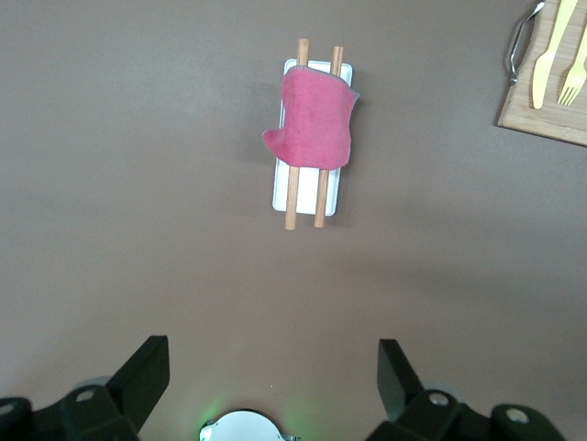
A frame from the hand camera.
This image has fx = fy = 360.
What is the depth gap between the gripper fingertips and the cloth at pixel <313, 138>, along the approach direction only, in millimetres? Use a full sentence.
Along the gripper's pointing direction, the cloth at pixel <313, 138> lies ahead of the fingertips by 307mm.

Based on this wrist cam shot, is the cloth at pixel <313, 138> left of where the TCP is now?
no

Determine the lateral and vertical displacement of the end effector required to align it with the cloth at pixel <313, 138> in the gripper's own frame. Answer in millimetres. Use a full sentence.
To line the gripper up with the cloth at pixel <313, 138> in its own frame, it should move 31mm to the right and 147mm up.

